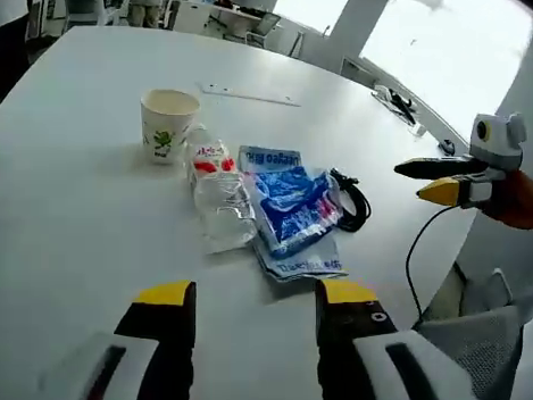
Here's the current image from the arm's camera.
Question: Can you tell whether the crushed plastic bottle at (222, 202) is broader than 3 cm? Return a boolean.
Answer: True

Question: Let me know the depth of the crushed plastic bottle at (222, 202).
Answer: 24.5 cm

